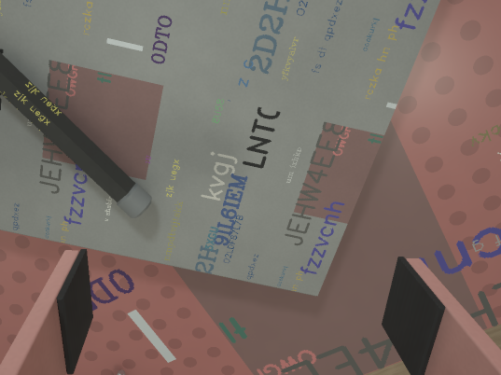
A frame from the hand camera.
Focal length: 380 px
Input: Test item: indicate whether the book near (139, 60) is located left or right of the gripper.
Output: left
Input: Relative to my fingertips, how far to the side is the pencil near (49, 120) (inches)? Digits only. Positive means right.
Output: -2.3
Input: Looking at the wrist camera feed, what's the up/down separation between the pencil near (49, 120) and the gripper's pointing line (inches)? Digits only. Use signs: + is up.
Output: 0.9
Input: Would the gripper have to move left or right to meet the point at (194, 10)?
Output: left
Input: Along the direction of approach, how far does the pencil near (49, 120) lie ahead of the tips (inches)? Digits only.
Output: 2.1
Input: Would the hand remain short of the book near (139, 60) following a 1.2 inches forward move along its axis?
Output: yes
